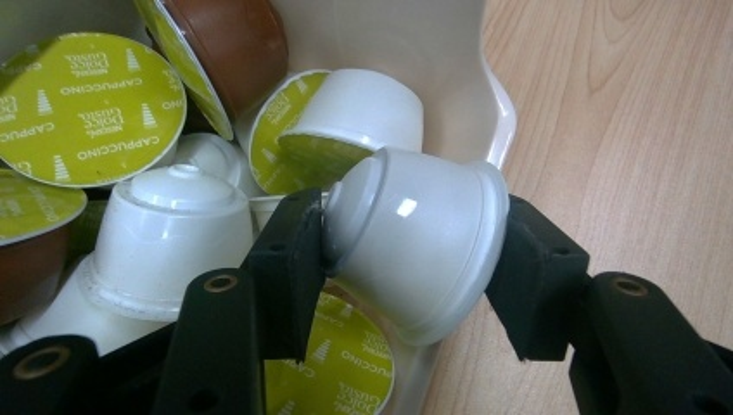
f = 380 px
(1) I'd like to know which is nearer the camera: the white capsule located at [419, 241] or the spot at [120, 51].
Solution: That would be the white capsule located at [419, 241].
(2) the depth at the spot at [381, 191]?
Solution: Its depth is about 8.1 centimeters.
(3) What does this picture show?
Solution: A black gripper holds a white coffee capsule above a pale container of white and brown capsules with green lids, on a wood-grain surface.
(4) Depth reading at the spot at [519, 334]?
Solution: Around 7.9 centimeters.
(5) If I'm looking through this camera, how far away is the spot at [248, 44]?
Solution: 10.6 centimeters or so.
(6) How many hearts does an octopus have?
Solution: An octopus has three hearts.
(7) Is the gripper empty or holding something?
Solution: Holding something
